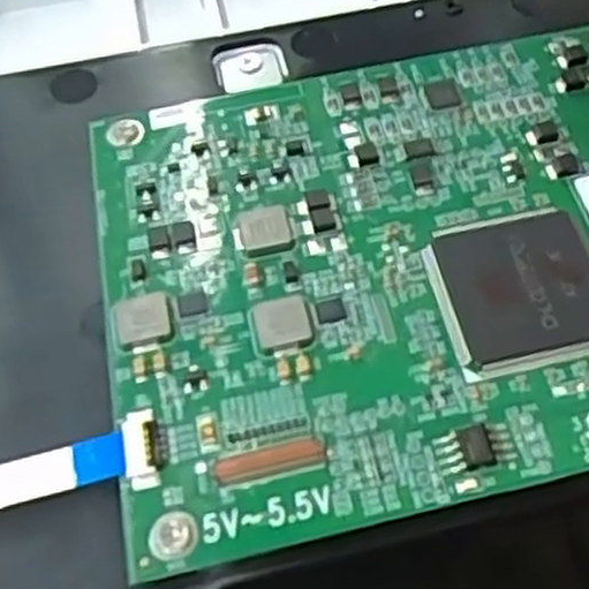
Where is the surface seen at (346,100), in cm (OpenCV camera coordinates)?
(0.8, -3.0, 13.9)

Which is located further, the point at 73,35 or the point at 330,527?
the point at 73,35

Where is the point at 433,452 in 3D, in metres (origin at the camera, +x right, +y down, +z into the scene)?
(0.017, 0.018, 0.111)

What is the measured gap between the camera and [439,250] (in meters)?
0.12

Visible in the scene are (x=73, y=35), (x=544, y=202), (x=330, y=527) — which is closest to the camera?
(x=330, y=527)

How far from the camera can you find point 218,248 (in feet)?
0.42

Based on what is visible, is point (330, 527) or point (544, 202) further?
point (544, 202)

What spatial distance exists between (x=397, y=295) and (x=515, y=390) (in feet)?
0.06

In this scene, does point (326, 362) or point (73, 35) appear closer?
point (326, 362)

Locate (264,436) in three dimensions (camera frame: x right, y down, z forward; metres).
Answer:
(-0.003, 0.017, 0.113)

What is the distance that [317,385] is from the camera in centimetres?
11.6

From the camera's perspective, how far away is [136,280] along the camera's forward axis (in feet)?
0.41

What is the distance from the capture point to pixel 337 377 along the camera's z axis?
11.7 centimetres

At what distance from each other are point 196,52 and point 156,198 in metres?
0.04

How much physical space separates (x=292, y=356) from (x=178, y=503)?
0.02 meters

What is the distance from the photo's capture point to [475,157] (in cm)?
13.2

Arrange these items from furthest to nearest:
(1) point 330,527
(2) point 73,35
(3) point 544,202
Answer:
1. (2) point 73,35
2. (3) point 544,202
3. (1) point 330,527

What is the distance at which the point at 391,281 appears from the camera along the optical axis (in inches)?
4.84

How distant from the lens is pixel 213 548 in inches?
4.24

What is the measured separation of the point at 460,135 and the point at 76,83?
0.212ft

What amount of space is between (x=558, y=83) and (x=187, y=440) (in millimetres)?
77

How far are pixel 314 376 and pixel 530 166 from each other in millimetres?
45

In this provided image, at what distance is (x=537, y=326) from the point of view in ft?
0.38
